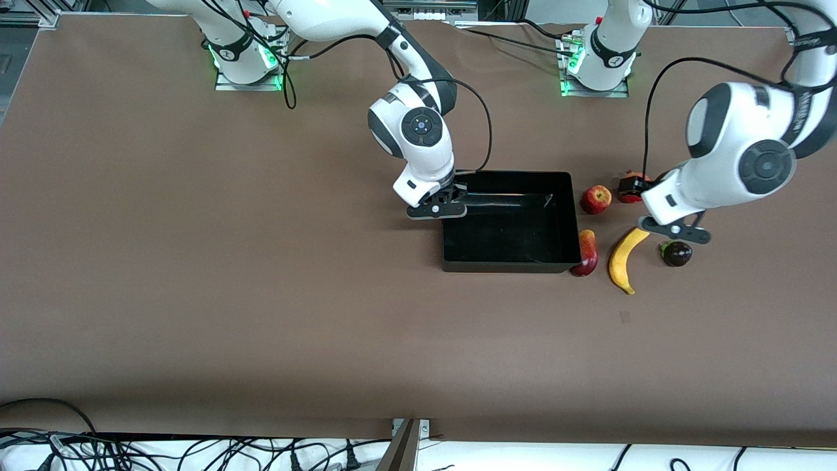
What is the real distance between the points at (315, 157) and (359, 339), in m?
0.515
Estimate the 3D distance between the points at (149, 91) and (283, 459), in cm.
109.3
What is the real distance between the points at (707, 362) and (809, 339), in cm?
26.4
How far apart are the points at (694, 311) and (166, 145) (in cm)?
146.1
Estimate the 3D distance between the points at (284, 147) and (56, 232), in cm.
62.7
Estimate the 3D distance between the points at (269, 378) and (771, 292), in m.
1.247
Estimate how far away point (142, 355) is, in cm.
101.7
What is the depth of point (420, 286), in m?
1.069
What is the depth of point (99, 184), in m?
1.162
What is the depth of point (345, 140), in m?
1.207
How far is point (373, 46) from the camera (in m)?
1.293
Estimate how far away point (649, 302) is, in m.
1.059
